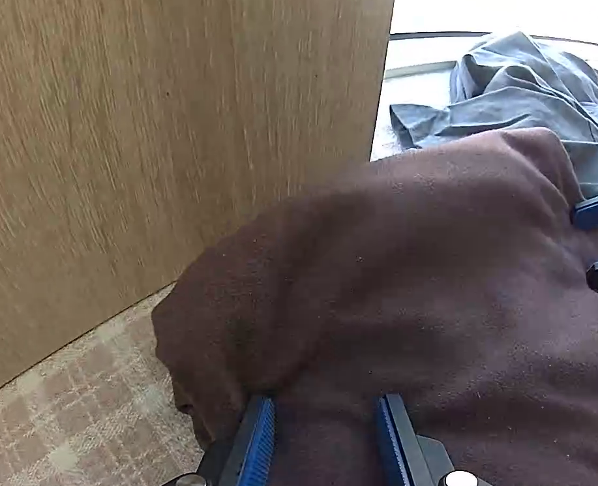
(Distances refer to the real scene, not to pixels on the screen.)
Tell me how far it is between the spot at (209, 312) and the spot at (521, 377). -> Close to 4.0 inches.
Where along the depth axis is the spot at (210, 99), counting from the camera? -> 5.3 inches.
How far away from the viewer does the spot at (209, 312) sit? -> Maybe 4.6 inches.
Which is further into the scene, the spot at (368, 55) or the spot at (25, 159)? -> The spot at (368, 55) is farther.
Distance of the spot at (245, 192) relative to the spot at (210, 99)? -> Roughly 1.9 inches.
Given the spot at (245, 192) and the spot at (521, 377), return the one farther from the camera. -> The spot at (245, 192).
